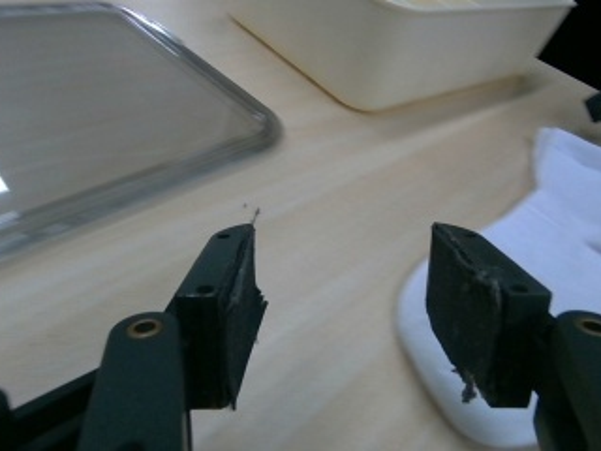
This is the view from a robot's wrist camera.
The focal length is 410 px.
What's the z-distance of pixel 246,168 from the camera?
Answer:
approx. 9.8 in
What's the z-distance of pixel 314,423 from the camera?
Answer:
approx. 5.7 in
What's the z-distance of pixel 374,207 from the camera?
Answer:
approx. 9.7 in
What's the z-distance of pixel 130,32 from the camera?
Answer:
approx. 14.3 in
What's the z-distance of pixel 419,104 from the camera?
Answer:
approx. 14.6 in
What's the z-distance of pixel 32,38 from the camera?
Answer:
approx. 12.6 in
